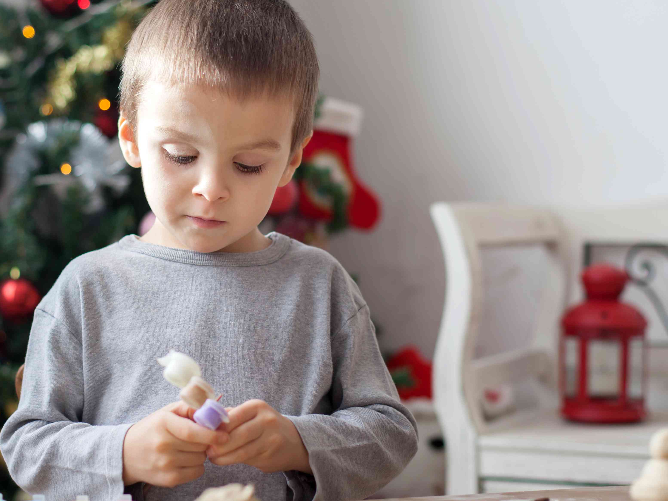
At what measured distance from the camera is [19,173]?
183 centimetres

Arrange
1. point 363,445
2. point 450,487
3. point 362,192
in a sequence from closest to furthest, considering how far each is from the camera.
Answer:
point 363,445, point 450,487, point 362,192

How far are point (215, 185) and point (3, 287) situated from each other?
3.41ft

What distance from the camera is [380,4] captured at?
242cm

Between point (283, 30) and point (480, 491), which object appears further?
point (480, 491)

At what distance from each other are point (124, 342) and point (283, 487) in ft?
0.67

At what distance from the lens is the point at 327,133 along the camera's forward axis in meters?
2.18

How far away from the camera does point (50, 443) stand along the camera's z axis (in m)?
0.82

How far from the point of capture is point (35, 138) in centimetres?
182

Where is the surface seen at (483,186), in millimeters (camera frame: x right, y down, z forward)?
(350, -152, 2352)

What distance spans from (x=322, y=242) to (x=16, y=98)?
694 millimetres

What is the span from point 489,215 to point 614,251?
1.49 ft

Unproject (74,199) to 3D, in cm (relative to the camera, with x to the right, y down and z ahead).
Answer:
(-47, -9, 178)

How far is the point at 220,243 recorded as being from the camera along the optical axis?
949 millimetres

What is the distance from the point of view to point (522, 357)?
209cm

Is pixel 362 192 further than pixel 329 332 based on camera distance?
Yes

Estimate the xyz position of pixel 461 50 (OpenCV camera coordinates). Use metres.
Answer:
(0.30, -0.48, 2.36)

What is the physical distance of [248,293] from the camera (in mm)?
971

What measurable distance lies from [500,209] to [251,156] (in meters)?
1.17

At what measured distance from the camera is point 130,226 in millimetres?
1798

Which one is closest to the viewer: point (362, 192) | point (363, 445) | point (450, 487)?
point (363, 445)

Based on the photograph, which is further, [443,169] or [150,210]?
[443,169]

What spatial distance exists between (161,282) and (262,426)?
0.24 metres
